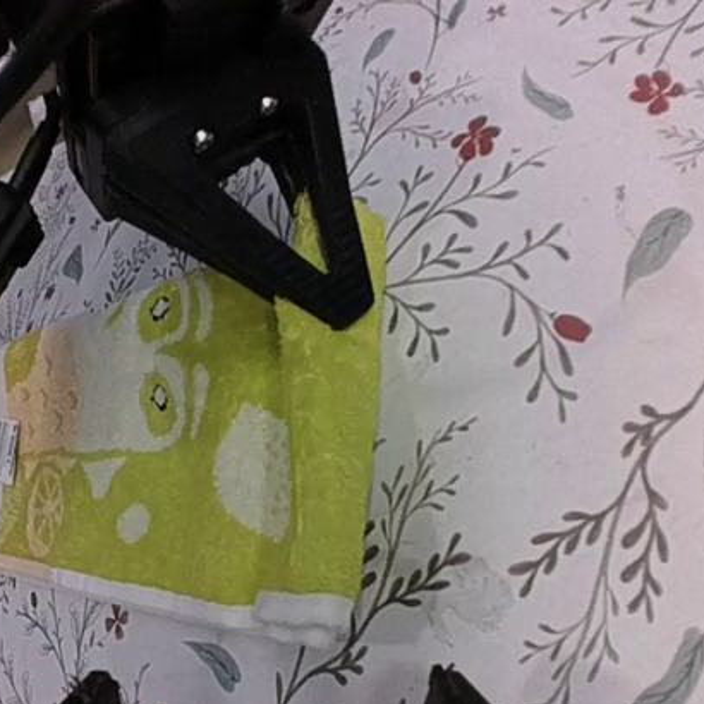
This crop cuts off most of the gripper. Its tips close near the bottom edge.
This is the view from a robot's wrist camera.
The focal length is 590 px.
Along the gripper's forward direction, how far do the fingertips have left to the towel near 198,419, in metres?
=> 0.109 m
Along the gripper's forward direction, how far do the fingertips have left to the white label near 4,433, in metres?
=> 0.173 m
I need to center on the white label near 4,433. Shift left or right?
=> left
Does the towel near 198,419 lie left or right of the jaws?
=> left
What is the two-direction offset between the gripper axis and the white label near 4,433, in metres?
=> left by 0.133 m, then down by 0.041 m
